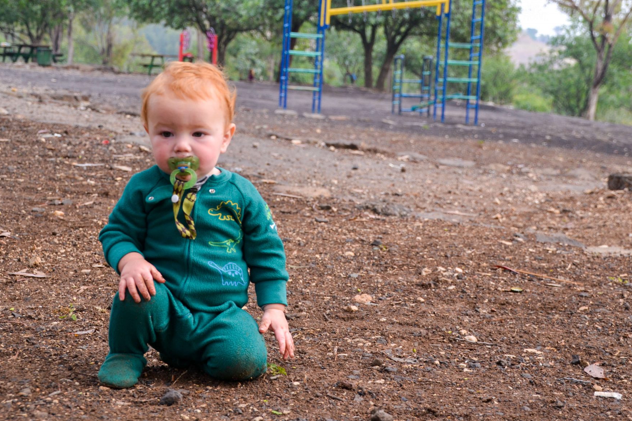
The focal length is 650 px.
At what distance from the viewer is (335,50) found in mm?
45240

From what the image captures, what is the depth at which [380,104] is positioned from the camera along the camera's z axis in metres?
18.4

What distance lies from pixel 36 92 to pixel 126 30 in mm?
61439

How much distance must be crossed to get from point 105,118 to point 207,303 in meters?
6.01

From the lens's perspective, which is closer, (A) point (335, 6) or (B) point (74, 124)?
(B) point (74, 124)

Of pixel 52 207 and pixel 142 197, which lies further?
pixel 52 207

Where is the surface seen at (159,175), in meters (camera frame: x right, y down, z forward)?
(-0.49, -0.11, 2.05)

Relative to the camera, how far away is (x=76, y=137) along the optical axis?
6.22 m

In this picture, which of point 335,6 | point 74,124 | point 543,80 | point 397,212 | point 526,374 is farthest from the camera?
point 543,80

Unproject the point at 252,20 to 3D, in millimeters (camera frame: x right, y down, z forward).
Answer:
(-2443, -7318, 25236)

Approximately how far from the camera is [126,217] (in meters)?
2.03

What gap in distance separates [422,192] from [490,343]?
11.6 ft

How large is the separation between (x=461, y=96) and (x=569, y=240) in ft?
28.5

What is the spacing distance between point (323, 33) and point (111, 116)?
6.28 m

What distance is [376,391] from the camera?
2.09m

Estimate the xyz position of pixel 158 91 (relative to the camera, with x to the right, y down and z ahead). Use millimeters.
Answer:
(-468, -354, 1948)

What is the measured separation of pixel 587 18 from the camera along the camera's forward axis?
78.3 ft

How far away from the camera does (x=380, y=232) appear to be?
4446mm

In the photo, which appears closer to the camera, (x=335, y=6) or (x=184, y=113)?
(x=184, y=113)

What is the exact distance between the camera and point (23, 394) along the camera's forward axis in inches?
72.1

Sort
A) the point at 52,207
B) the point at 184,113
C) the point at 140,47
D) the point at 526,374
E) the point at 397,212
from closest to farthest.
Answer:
the point at 184,113 < the point at 526,374 < the point at 52,207 < the point at 397,212 < the point at 140,47

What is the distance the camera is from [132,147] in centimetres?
609

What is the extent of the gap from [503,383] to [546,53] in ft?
145
